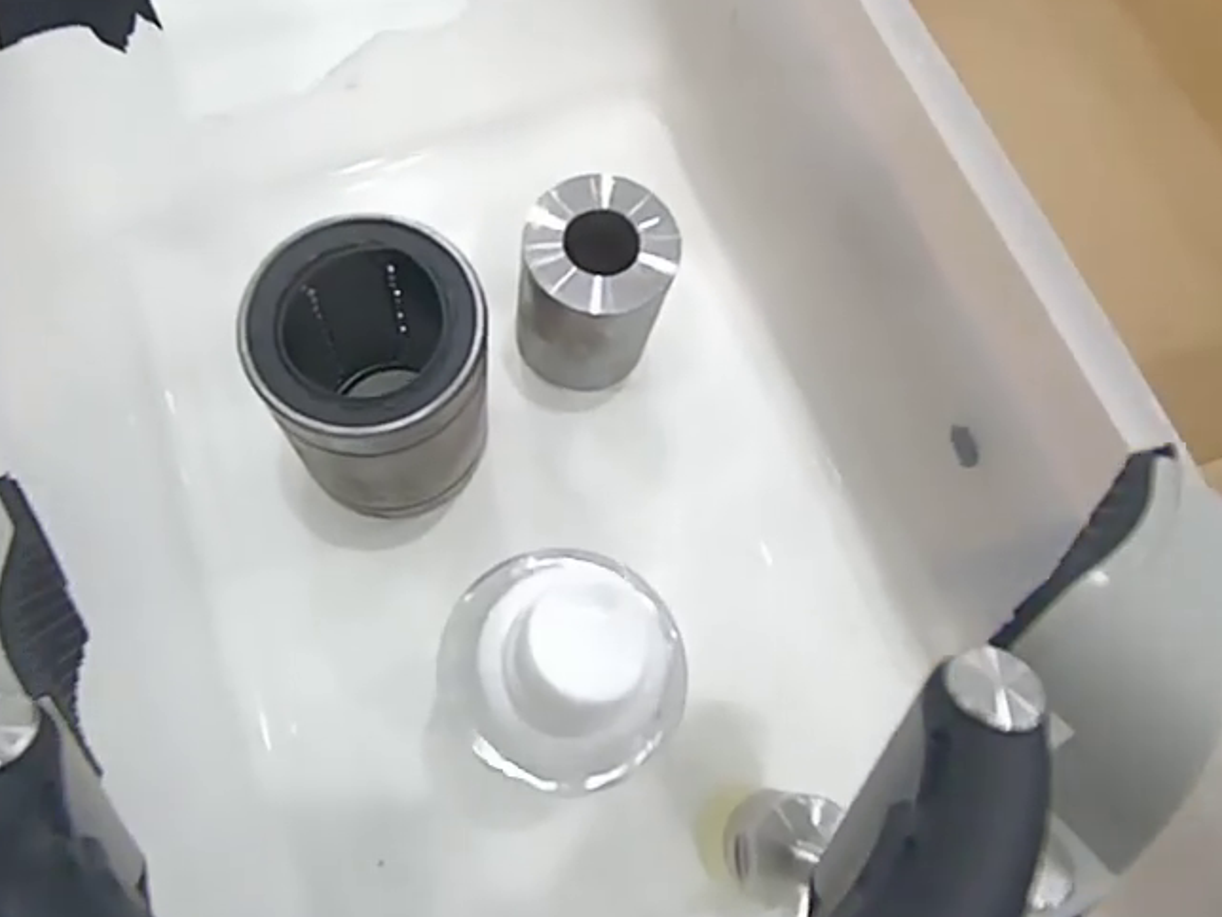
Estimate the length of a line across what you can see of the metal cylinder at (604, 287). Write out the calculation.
Real size ≈ 3.5 cm
Edge pixels: (522, 252), (658, 310)
Size in the image = √((658 - 522)² + (310 - 252)²) = 148 px
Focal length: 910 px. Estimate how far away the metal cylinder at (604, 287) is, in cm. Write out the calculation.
Distance from the camera = focal length · real size / size in the image = 910 · 3.5 / 148 = 21.5 cm
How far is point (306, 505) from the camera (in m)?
0.24
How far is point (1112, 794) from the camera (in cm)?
8.2
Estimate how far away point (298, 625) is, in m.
0.23
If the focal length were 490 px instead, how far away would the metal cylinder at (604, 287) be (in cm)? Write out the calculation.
Distance from the camera = focal length · real size / size in the image = 490 · 3.5 / 148 = 11.6 cm
